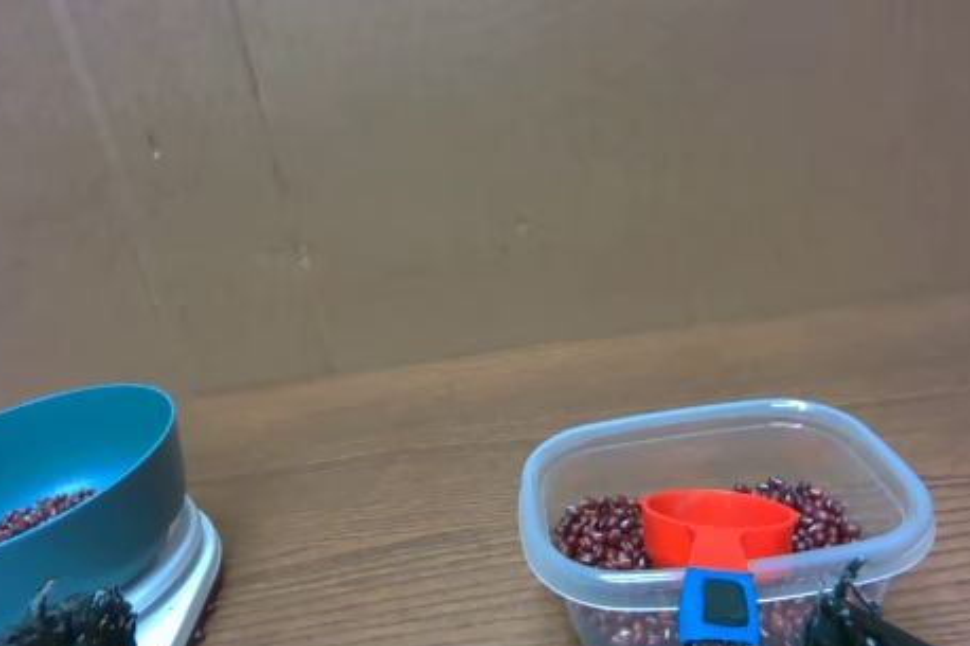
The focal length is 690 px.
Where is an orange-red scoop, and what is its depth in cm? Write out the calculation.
Pixel: (719, 532)
Edges: (644, 530), (791, 530)
Apparent size = 791 - 644 = 147 px
Real size ≈ 5.8 cm
Distance = focal length * real size / apparent size = 690 * 5.8 / 147 = 27.2 cm
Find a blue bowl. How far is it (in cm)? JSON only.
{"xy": [87, 437], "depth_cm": 43.1}
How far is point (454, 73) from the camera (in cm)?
53.2
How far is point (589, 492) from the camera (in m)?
0.351
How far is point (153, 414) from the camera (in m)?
0.407
